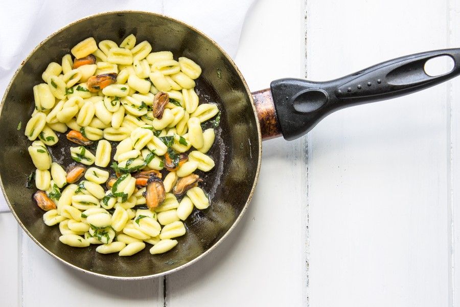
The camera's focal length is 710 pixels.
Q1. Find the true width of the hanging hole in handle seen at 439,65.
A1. about 1.8 cm

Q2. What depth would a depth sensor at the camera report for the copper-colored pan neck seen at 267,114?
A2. about 62.4 cm

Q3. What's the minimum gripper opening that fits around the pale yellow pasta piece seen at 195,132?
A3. about 1.3 cm

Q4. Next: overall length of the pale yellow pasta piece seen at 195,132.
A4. about 2.9 cm

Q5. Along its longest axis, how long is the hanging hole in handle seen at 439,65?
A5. about 3.0 cm

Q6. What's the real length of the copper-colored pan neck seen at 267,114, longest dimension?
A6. about 4.3 cm

